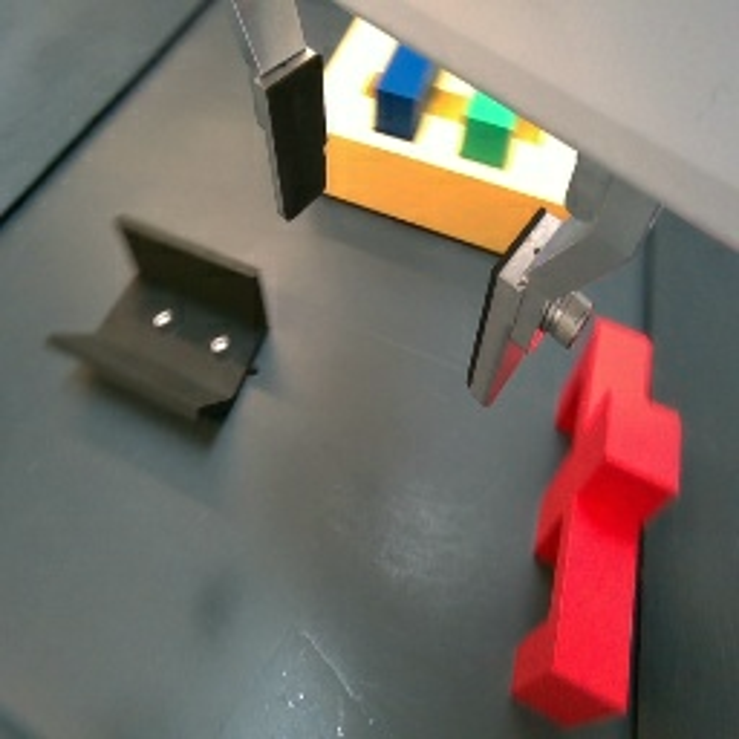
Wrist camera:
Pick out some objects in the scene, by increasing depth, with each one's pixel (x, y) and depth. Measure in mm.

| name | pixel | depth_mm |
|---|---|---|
| red block | [622, 463] | 193 |
| green block | [489, 125] | 331 |
| black metal bracket | [191, 324] | 345 |
| blue block | [402, 88] | 348 |
| yellow box | [425, 183] | 366 |

